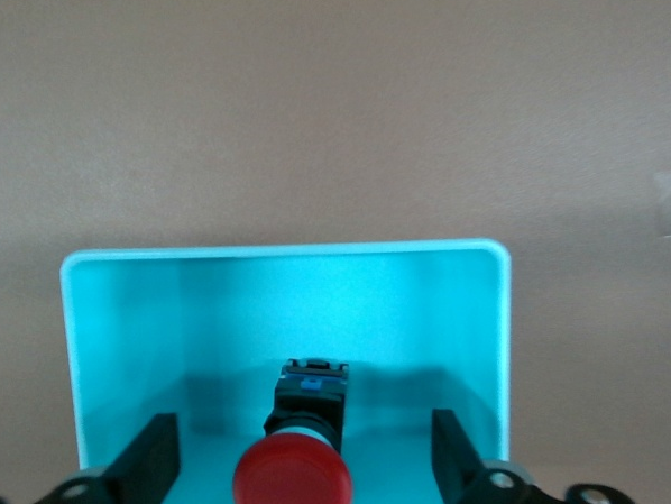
The Euclidean distance from the cyan bin at (285, 256) to the red button at (292, 482) measures 0.102 meters.
Of the cyan bin at (285, 256) and the red button at (292, 482), the more remote from the camera is the cyan bin.
Looking at the surface at (215, 300) and the surface at (474, 390), the one further back is the surface at (215, 300).
distance from the surface at (322, 220) to the surface at (388, 216) is roughly 0.031 meters
Judging by eye, the surface at (594, 42) is 0.193 meters from the camera.
